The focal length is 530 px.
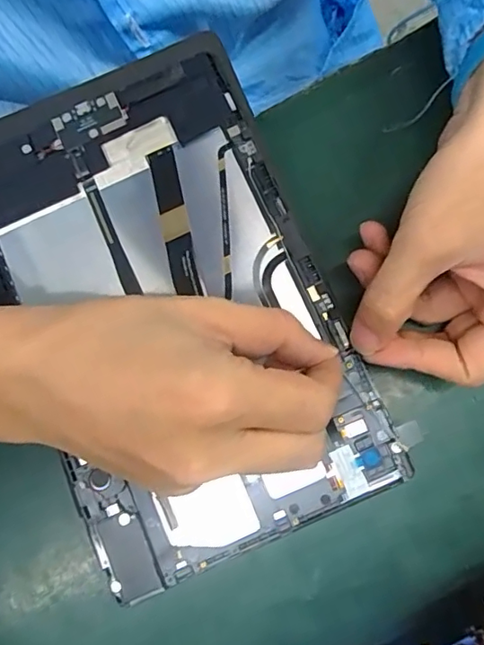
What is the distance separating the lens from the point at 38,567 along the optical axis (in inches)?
10.84

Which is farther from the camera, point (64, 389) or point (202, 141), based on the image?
point (202, 141)

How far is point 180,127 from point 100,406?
16.1 cm

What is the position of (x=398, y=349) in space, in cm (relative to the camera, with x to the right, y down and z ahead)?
(7.1, 1.2, 23.8)

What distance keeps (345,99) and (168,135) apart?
10.3 cm

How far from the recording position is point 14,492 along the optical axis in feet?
0.931

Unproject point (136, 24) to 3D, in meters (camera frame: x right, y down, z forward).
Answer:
(-0.059, -0.165, 0.294)

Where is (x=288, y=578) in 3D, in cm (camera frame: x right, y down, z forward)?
(2.3, 12.8, 26.3)

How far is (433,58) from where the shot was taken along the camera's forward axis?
28.9 cm

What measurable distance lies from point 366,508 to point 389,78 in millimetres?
233

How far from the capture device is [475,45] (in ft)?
0.769

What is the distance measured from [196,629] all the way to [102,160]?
0.244 metres

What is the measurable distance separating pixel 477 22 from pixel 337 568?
0.859ft

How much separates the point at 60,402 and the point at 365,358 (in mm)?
135

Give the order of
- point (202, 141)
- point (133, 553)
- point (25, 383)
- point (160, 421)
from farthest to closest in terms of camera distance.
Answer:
point (202, 141) > point (133, 553) > point (25, 383) > point (160, 421)

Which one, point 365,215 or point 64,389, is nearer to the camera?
point 64,389

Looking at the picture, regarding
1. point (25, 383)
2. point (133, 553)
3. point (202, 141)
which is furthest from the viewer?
point (202, 141)

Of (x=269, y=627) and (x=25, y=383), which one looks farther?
(x=269, y=627)

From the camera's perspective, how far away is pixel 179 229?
271mm

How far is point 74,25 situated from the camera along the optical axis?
0.960ft

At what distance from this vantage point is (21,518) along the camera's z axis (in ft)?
0.923

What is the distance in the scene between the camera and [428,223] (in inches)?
7.98

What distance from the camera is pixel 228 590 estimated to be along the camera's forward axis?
26.6 cm
